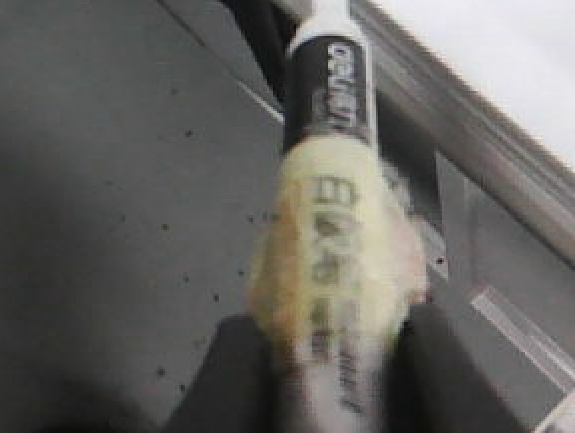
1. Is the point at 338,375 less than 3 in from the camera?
no
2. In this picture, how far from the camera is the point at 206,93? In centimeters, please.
121.1 cm
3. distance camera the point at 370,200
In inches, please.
5.3 in
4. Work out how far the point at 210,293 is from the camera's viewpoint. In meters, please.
1.142 m
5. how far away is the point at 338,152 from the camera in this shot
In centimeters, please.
14.2 cm
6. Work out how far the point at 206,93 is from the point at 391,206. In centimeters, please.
108.9 cm
